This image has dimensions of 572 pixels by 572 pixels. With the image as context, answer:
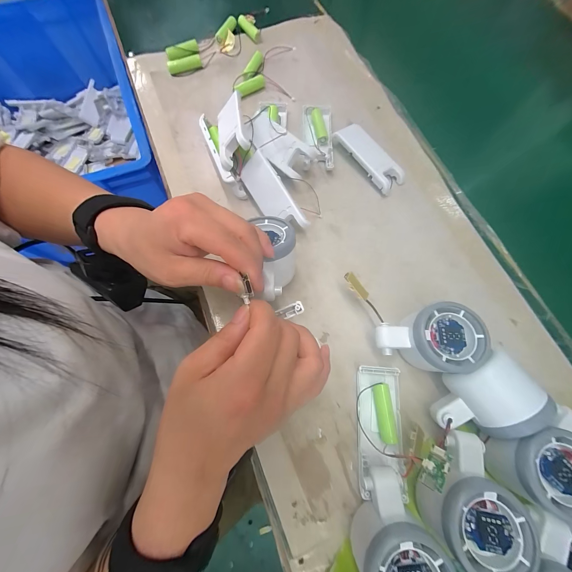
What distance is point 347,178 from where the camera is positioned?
1.025ft

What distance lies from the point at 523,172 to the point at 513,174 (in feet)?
0.068

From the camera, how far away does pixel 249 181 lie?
0.279 meters

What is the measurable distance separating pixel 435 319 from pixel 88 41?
945 millimetres

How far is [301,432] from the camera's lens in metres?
0.223

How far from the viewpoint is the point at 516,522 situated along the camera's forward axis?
16.6 cm

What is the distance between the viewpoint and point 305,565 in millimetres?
196

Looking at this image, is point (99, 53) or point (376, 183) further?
point (99, 53)

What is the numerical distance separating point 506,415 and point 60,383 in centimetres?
30.7

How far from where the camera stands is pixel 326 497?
0.211 metres

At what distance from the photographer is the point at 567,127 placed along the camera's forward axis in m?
0.520

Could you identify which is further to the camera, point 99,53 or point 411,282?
point 99,53

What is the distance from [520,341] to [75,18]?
40.36 inches

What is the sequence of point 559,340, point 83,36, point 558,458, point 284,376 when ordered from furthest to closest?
point 83,36
point 559,340
point 558,458
point 284,376

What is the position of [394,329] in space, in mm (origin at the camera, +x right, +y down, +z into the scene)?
(100, 40, 222)

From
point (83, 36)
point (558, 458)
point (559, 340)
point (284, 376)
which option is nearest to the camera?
point (284, 376)

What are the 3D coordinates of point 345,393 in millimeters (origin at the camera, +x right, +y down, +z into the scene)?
(57, 104, 234)

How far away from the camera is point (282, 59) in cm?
37.7

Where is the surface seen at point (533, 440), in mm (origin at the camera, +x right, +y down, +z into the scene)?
(185, 115, 181)

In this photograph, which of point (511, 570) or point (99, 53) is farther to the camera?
point (99, 53)

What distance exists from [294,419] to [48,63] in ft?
3.209

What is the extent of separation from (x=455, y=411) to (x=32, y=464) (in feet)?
0.930

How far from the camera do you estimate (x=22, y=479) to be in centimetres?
11.8
